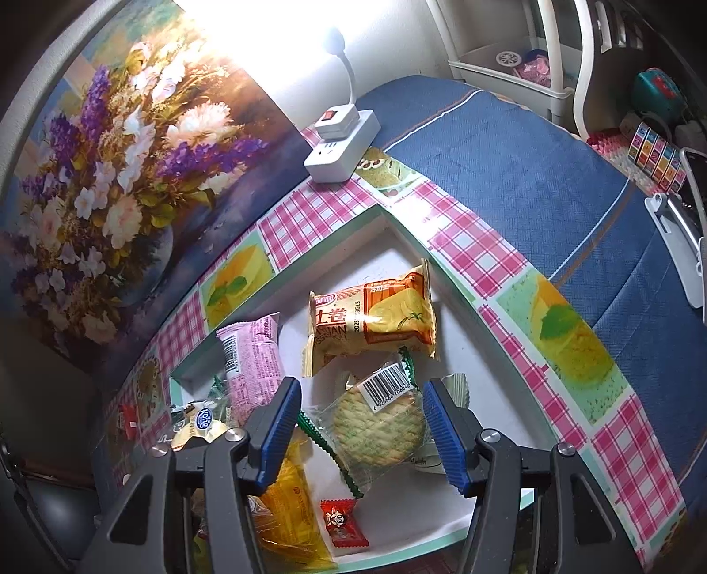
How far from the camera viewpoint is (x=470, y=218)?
0.653 feet

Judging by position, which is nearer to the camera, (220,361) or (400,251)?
(400,251)

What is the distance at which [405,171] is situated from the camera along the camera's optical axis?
0.244 metres

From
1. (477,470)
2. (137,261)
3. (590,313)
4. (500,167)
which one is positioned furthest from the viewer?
(137,261)

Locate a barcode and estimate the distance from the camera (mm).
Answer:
[384, 388], 140 mm

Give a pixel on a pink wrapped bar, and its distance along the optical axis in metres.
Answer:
[254,367], 0.191 metres

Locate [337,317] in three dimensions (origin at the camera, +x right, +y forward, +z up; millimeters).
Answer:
(-13, 167, -4)

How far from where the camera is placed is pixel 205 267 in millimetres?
329

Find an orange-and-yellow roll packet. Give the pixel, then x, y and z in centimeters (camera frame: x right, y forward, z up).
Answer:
(376, 318), at (1.1, 15.9, -0.4)

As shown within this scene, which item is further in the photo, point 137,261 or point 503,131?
point 137,261

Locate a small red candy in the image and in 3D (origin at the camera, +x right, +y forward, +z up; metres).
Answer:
(343, 523), at (-0.010, 0.142, -0.144)

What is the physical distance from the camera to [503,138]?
0.210 metres

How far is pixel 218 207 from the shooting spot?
0.942 ft

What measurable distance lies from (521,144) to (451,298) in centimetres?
19.3

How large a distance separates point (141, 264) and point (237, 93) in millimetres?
253

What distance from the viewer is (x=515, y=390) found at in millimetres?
141

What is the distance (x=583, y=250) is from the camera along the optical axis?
0.150 metres

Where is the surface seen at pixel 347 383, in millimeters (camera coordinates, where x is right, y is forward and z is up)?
(-7, 171, -46)

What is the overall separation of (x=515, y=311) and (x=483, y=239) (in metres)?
0.062

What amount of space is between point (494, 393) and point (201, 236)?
35.8 centimetres

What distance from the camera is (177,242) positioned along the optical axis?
0.290m
